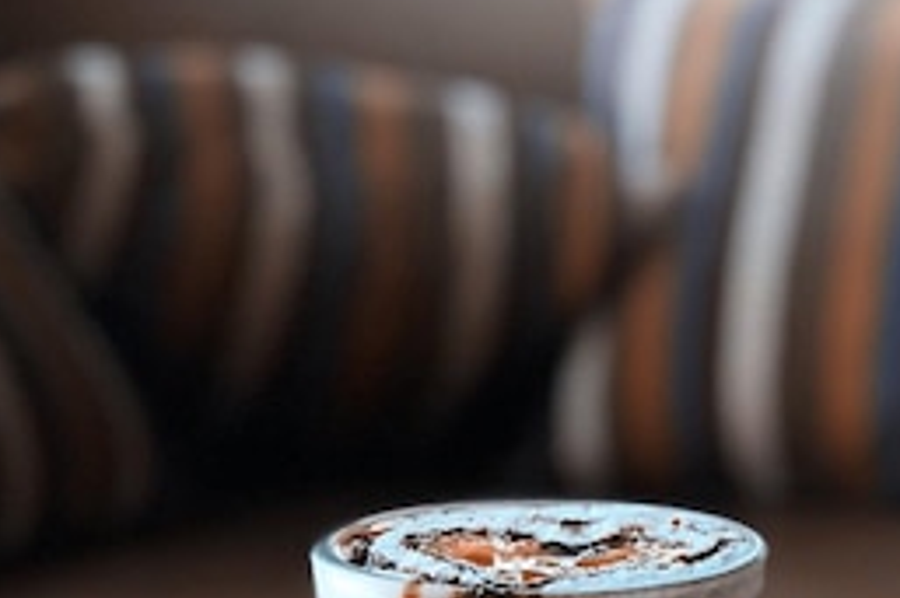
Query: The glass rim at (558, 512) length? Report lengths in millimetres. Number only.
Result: 85
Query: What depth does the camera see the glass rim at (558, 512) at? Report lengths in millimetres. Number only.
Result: 766
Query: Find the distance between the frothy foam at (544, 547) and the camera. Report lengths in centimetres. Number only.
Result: 74.2
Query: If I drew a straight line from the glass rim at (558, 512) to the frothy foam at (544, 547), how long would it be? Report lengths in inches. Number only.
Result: 1.0
